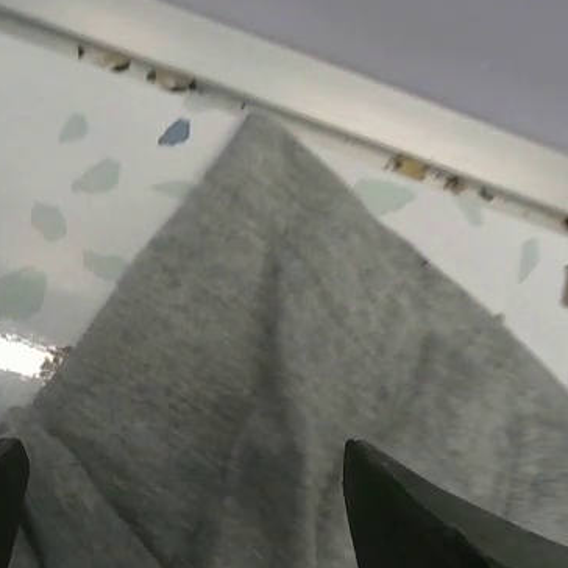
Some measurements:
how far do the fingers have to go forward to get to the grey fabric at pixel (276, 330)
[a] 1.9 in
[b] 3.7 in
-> [a] 1.9 in
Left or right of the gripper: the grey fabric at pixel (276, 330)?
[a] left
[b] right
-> [b] right
